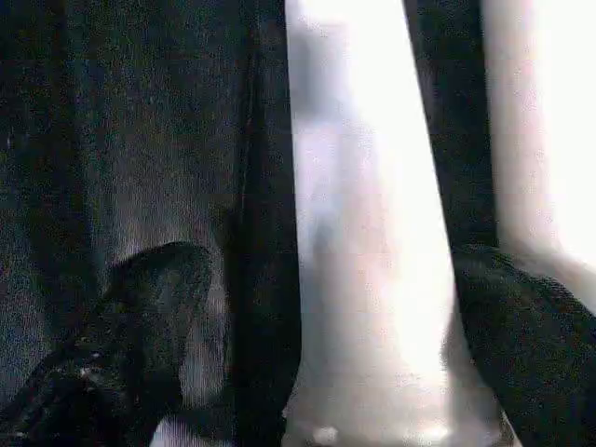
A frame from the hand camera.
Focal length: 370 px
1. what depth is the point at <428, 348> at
Approx. 8.1cm
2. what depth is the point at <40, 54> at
Approx. 12.3cm
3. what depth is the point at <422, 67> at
Approx. 11.9cm
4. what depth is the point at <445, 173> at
Approx. 11.4cm
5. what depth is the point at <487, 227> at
Approx. 11.0cm
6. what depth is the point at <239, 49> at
Approx. 12.3cm
